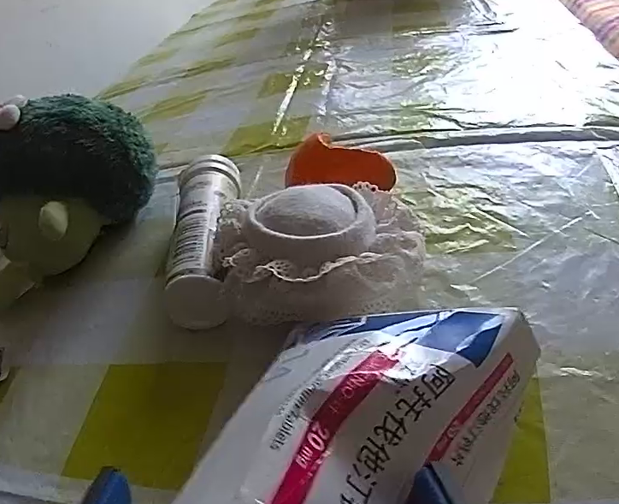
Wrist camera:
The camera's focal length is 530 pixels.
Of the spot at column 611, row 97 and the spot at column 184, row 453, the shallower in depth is the spot at column 184, row 453.
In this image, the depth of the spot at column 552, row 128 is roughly twenty-nine centimetres.
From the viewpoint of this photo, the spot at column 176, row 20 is one hundred nineteen centimetres away.
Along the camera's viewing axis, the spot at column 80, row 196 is twenty-five centimetres out.
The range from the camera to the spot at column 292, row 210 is nineteen centimetres.
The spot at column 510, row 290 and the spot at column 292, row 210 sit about nine centimetres from each other.
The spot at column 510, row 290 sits nineteen centimetres from the camera.
